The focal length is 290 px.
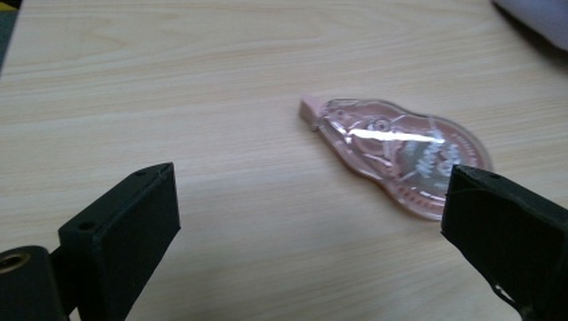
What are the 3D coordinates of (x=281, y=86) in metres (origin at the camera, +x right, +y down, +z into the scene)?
(-0.001, -0.042, 0.163)

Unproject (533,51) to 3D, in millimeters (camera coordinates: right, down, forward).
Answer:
(169, -74, 195)

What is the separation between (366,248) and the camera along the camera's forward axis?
0.12m

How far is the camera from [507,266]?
0.07 metres

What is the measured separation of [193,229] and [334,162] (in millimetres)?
72

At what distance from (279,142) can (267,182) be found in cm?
2.3

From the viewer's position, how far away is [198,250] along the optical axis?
0.390ft

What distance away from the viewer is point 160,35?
0.571 ft

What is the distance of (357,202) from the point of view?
0.13 m

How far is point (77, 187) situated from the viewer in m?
0.13

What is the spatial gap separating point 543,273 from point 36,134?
0.19 m

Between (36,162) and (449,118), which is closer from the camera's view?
(36,162)

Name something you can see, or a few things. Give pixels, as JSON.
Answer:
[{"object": "clear pink teardrop-shaped tape dispenser", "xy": [402, 154]}]

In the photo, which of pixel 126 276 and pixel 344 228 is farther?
pixel 344 228

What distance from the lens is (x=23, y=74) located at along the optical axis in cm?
15.3

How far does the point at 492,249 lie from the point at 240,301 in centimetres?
8.5

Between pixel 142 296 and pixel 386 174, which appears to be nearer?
pixel 142 296

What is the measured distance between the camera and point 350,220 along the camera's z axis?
130mm
